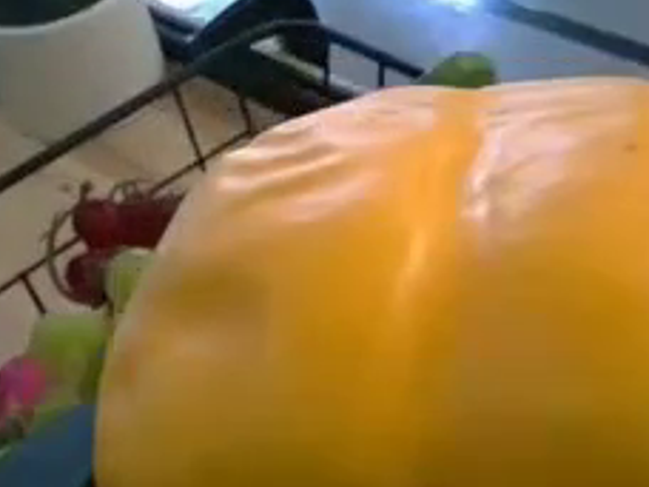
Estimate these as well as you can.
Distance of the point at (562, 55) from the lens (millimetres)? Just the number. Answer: 2185
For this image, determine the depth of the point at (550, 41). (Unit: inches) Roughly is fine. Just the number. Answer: 88
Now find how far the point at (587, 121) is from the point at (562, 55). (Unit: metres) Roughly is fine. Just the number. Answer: 2.22
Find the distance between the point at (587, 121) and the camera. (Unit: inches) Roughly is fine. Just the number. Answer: 3
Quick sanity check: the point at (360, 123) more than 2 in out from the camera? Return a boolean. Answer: True
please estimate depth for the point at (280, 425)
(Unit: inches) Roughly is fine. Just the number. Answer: 3
